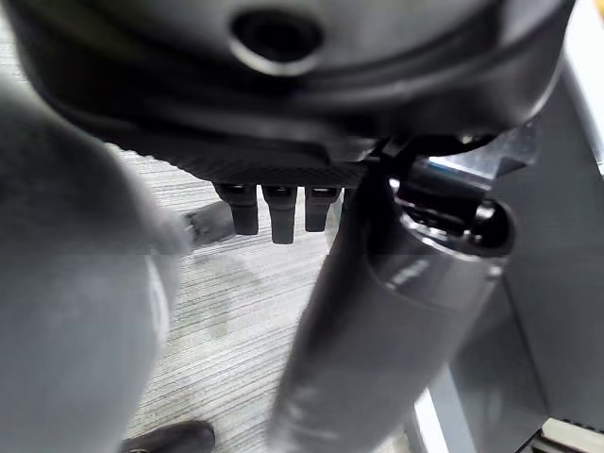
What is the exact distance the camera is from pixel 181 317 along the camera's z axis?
537 millimetres

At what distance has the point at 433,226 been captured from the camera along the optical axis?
0.204 feet

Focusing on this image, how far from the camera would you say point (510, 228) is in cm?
6.3

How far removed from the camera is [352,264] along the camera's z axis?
0.220 ft

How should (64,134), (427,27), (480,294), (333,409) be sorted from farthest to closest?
(64,134), (333,409), (480,294), (427,27)

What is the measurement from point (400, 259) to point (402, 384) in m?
0.037

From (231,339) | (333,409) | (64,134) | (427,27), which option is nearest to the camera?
(427,27)

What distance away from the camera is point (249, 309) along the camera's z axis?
58.9 cm

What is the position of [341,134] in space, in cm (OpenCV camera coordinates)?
(0.5, -2.0, 5.6)

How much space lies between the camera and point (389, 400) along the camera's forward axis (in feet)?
0.256

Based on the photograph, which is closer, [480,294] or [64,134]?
[480,294]

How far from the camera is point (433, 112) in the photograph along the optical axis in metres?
0.051

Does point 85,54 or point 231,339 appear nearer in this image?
point 85,54

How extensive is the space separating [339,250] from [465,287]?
3.0cm

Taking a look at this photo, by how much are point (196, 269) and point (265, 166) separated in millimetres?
538

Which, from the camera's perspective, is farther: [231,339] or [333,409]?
[231,339]

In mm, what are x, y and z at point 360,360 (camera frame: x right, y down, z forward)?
(12, 31, 74)

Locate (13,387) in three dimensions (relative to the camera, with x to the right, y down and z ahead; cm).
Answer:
(-11.4, 5.7, 10.6)

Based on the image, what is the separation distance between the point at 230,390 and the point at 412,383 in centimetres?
57.7

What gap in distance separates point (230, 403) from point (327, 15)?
0.640 metres

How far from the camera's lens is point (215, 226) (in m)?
0.546

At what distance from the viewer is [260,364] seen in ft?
1.912

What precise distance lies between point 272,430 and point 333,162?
0.098m
